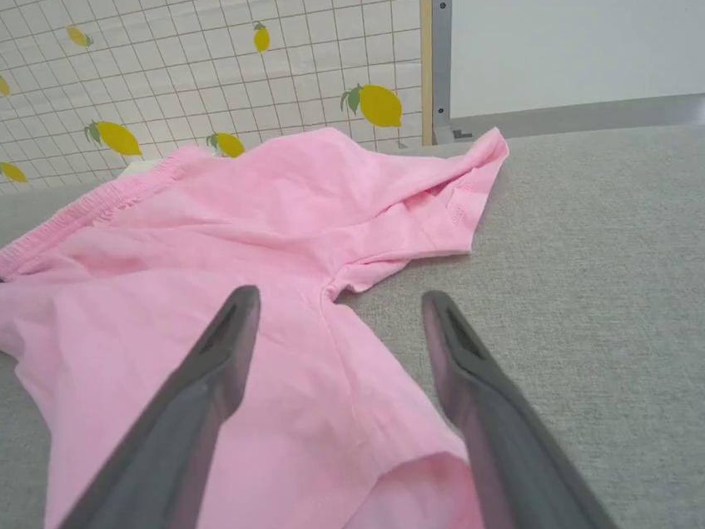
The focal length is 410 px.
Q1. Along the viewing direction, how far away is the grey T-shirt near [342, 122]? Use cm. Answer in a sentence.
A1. No grey T-shirt in view, so I can't say.

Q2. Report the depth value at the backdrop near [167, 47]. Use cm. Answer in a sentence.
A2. I'd estimate 76.5 centimeters.

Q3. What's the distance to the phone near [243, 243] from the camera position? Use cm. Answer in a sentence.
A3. I'd need a view that shows the phone, and this one doesn't.

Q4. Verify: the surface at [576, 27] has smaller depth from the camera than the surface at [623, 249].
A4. no

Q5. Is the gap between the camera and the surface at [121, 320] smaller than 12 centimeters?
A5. no

